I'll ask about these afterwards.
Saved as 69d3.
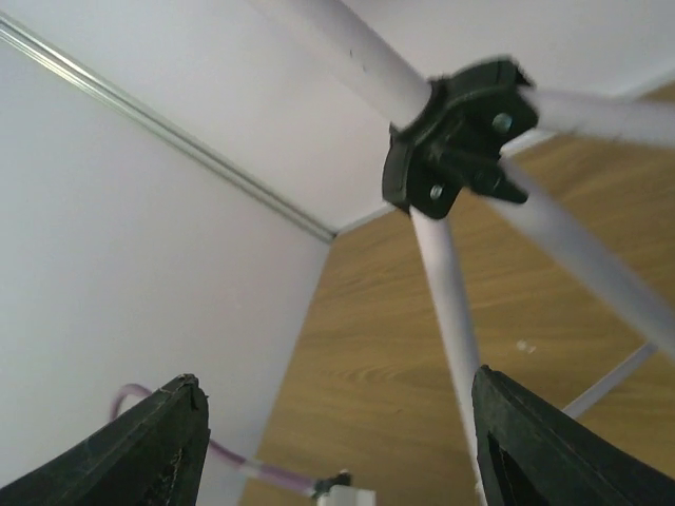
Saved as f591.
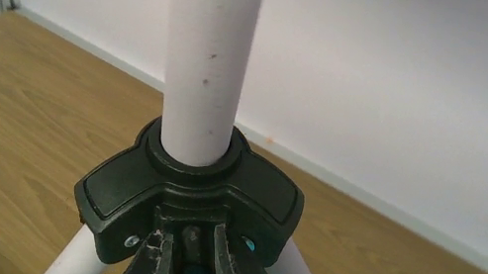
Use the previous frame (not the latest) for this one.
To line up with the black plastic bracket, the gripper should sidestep right.
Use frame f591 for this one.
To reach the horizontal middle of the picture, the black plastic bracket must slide right.
